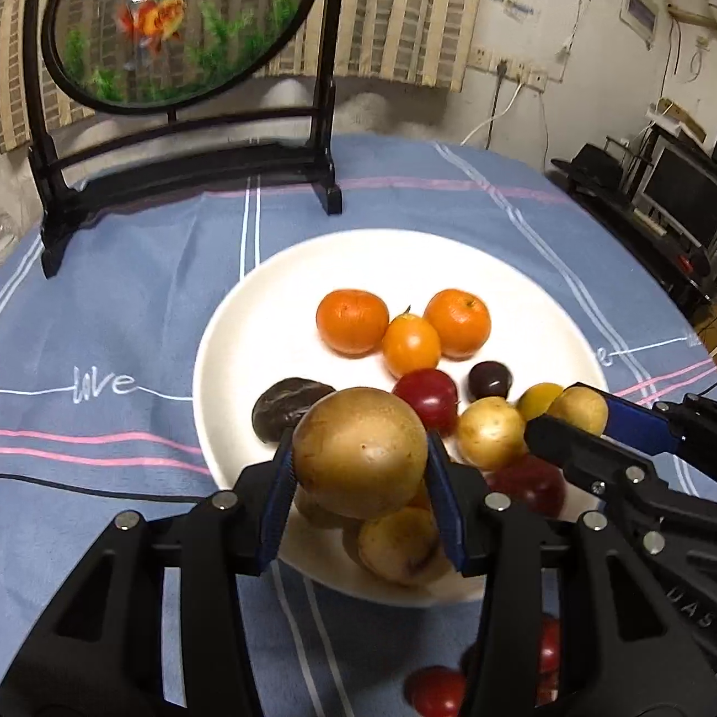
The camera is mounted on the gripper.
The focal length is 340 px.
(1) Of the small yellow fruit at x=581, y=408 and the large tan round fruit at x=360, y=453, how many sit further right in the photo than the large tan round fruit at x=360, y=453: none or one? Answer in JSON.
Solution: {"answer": "one"}
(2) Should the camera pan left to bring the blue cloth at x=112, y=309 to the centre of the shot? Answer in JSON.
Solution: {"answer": "yes"}
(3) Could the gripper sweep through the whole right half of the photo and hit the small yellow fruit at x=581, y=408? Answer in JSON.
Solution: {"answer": "yes"}
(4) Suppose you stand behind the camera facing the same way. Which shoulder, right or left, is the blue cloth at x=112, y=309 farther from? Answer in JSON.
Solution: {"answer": "right"}
